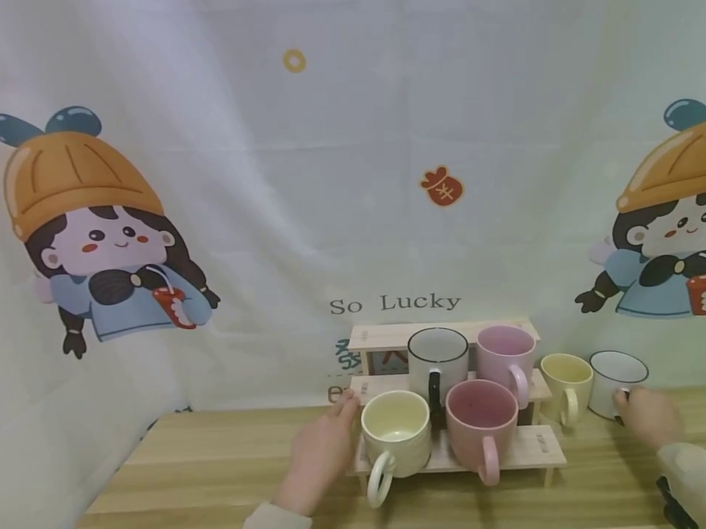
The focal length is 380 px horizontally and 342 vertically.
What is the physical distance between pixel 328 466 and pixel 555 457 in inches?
12.10

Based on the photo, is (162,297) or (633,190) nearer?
(633,190)

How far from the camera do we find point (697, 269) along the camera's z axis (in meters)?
0.513

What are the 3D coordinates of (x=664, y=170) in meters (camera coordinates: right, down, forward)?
(0.406, -0.138, 0.445)

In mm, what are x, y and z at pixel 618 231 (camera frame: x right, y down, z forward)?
(379, -52, 496)

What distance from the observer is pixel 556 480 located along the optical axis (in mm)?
495

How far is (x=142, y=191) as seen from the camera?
56.1cm

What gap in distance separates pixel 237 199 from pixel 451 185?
0.294 m

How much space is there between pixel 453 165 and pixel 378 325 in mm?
311

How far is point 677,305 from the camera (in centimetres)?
53.5

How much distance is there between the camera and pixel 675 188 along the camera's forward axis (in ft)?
1.474

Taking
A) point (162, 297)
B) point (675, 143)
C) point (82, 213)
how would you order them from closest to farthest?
point (675, 143)
point (82, 213)
point (162, 297)

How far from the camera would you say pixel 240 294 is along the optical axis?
623 millimetres

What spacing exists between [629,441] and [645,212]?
1.258ft

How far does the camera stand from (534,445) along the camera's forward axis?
19.62 inches

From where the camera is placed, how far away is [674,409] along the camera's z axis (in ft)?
1.506

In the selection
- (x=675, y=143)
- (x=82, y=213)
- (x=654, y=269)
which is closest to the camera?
(x=675, y=143)

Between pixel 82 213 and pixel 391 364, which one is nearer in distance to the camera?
pixel 82 213

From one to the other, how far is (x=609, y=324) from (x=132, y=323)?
2.521ft

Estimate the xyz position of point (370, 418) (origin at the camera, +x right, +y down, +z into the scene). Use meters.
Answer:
(0.025, 0.228, 0.508)

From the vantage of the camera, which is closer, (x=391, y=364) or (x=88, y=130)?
(x=88, y=130)

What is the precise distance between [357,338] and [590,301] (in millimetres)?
375

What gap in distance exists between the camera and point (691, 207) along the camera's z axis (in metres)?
0.466
